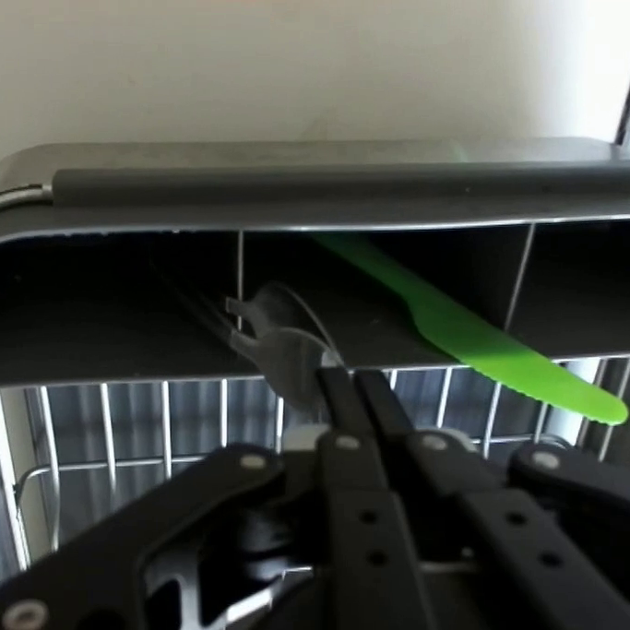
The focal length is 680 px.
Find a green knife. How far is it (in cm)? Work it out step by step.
Pixel: (485, 350)
Edge pixels: (316, 240), (609, 425)
Apparent span = sqrt((609 - 316)**2 + (425 - 240)**2) = 347 px
Actual span ~ 12.5 cm
Distance = focal length * actual span / apparent span = 680 * 12.5 / 347 = 24.5 cm
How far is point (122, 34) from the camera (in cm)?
31.5
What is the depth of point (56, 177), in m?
0.224
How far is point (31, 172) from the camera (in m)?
0.250
